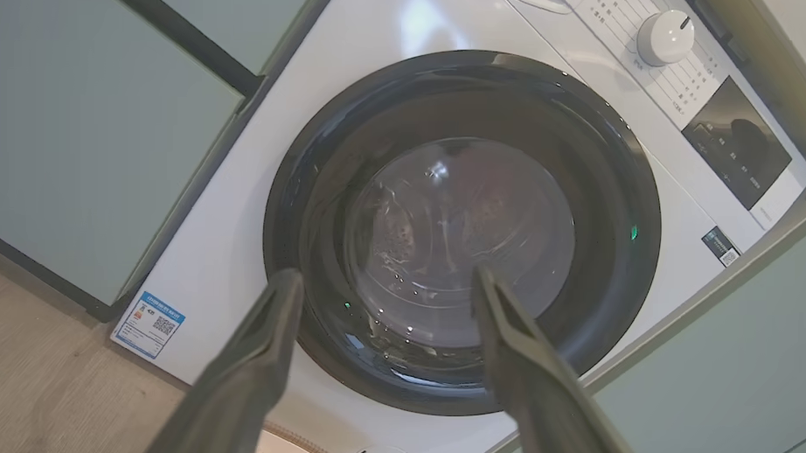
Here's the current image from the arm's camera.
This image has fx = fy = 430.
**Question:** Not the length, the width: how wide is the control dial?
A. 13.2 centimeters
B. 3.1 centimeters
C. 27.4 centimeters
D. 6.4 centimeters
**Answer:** D.

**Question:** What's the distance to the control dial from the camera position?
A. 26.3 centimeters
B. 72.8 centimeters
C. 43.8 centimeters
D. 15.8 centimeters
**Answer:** C.

